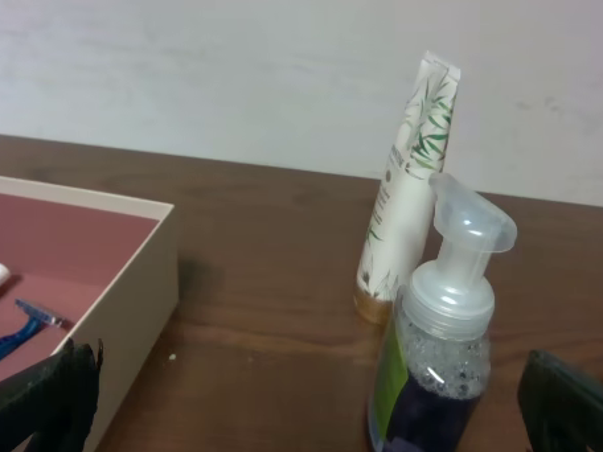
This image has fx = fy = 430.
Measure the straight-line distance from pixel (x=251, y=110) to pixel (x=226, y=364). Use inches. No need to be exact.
14 in
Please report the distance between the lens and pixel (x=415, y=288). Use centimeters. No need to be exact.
20 cm
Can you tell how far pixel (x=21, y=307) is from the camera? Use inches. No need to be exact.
13 in
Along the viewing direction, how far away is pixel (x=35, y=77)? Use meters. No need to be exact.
0.56 m
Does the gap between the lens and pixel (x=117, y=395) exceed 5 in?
Yes
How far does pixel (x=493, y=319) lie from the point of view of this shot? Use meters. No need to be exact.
0.38 m
